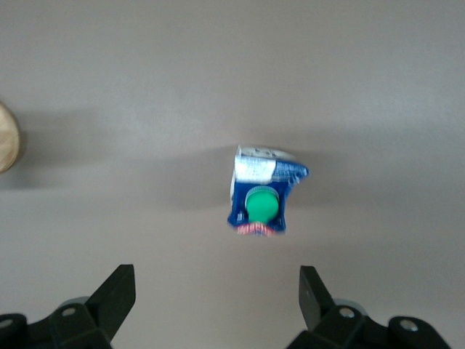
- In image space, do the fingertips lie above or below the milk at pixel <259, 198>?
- Below.
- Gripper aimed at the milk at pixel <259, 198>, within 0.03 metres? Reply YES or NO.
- NO.
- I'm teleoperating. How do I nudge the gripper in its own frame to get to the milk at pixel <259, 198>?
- Right 0.033 metres / up 0.033 metres / forward 0.104 metres.
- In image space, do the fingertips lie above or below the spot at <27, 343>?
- Above.
